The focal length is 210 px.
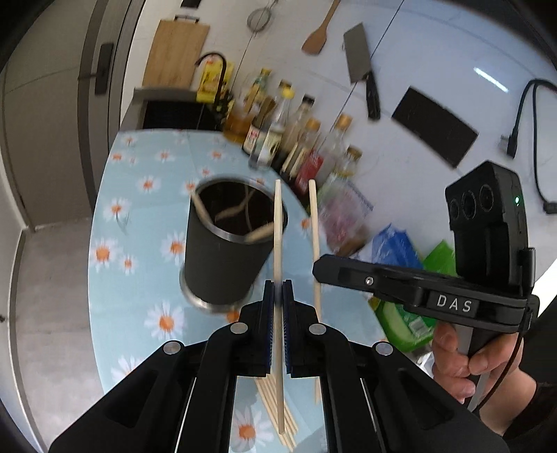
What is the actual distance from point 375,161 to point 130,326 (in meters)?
0.538

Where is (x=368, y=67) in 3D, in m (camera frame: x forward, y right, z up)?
(0.351, 0.202, 0.376)

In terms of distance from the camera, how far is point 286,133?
554 mm

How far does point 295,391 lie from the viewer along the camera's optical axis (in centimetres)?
24.6

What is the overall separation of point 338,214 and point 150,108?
0.978 metres

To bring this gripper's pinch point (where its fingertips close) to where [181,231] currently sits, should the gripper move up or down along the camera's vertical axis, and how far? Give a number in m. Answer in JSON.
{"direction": "up", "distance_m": 0.037}

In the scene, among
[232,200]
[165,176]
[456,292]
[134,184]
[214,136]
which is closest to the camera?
[456,292]

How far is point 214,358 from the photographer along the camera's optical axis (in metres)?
0.061

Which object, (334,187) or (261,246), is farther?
(334,187)

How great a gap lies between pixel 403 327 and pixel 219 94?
1112 mm

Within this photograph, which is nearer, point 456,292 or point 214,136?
point 456,292

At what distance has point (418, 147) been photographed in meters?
0.331

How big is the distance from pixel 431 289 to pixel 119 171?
57.2 cm

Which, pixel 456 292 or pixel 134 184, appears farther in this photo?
pixel 134 184

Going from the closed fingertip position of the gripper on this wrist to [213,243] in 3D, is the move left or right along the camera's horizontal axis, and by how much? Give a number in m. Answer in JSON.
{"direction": "left", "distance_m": 0.062}

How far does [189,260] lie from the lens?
0.239 m

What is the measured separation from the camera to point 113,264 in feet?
0.858

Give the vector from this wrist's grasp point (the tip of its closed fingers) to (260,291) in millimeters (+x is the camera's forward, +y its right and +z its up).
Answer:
(215, -31, -61)

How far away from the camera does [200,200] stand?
217 mm

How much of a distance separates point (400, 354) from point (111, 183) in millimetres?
531

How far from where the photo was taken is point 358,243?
417 mm

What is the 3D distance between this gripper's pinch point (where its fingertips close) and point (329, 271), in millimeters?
36

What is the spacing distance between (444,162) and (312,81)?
17.47 inches

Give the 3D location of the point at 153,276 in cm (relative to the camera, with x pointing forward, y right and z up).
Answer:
(28.4, -19.4, -6.6)

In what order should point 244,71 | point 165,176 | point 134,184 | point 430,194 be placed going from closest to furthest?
1. point 430,194
2. point 134,184
3. point 165,176
4. point 244,71

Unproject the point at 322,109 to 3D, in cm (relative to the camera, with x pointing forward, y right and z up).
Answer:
(51.3, 11.5, 33.9)

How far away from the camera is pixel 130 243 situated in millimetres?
299
